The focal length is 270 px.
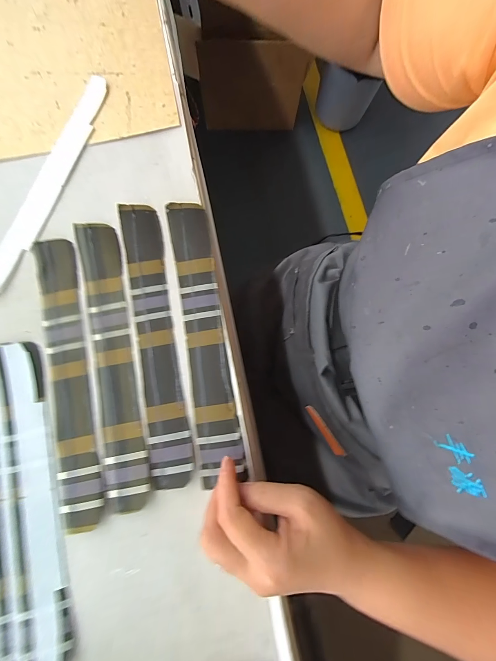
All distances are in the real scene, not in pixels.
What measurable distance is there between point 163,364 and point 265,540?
157mm

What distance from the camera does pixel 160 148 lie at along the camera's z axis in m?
0.29

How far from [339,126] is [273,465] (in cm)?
127.2

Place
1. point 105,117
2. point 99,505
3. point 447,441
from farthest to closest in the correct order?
point 105,117 → point 99,505 → point 447,441

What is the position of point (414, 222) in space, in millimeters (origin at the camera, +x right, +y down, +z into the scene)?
(107, -70, 177)

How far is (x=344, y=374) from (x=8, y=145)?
0.43 m

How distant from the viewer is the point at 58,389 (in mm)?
249

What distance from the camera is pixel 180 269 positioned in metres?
0.26

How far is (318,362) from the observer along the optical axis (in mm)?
303

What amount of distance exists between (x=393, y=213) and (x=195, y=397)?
0.700 ft

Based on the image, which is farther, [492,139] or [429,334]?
[429,334]

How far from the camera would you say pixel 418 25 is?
0.19m

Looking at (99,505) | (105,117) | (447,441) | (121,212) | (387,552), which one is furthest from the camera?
(105,117)

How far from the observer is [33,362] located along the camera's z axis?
25.1 centimetres

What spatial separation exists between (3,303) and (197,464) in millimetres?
236

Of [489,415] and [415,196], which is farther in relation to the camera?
[415,196]

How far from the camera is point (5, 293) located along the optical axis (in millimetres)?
262

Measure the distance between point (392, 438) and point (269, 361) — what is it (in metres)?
0.24

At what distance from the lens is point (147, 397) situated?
0.815ft

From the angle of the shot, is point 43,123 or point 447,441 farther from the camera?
point 43,123

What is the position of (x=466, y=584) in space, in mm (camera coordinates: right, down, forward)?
(151, 175, 189)

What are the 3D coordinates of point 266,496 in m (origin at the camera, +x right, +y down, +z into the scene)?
(0.013, 0.116, 0.192)

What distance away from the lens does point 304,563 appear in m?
0.17
